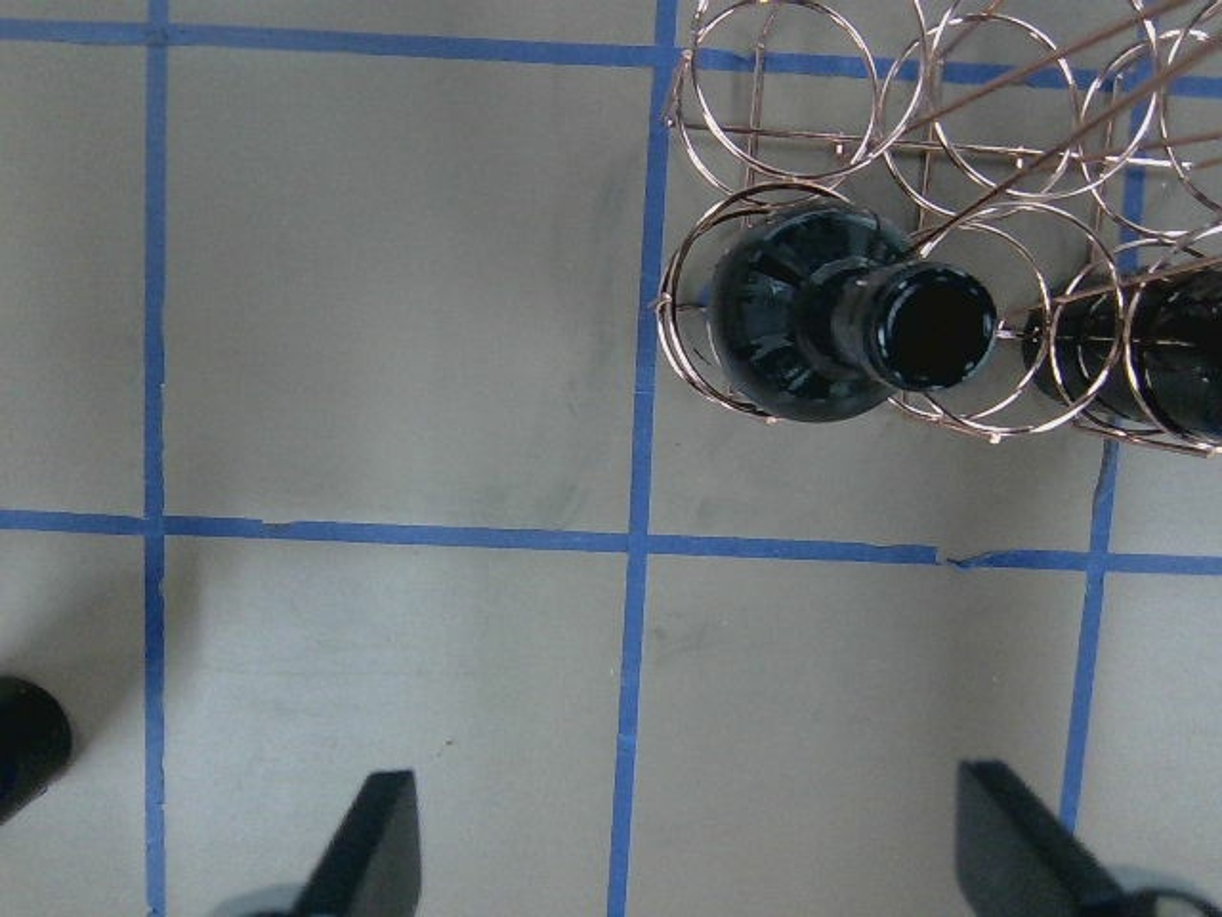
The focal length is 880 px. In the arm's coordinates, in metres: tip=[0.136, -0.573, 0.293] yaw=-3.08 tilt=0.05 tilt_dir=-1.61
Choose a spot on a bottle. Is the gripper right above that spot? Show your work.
Bottle: pixel (829, 319)
Where the gripper would land: (638, 548)
Offset right in the picture ≈ 0.044 m
Offset up in the picture ≈ 0.090 m
Picture right, in the arm's axes = (cos(yaw), sin(yaw)) = (cos(-3.08), sin(-3.08)) = (-0.998, -0.062)
Picture up, in the arm's axes = (-sin(yaw), cos(yaw)) = (0.062, -0.998)
Move = offset right × picture right + offset up × picture up = 0.044 × (-0.998, -0.062) + 0.090 × (0.062, -0.998) = (-0.038, -0.093) m
New position = tip + move = (0.136, -0.573) + (-0.038, -0.093) = (0.098, -0.666) m
Length of the move = √((-0.038)² + (-0.093)²) = 0.100 m
Lined up (within 0.02 m)? 0.100 ≥ 0.02, so no
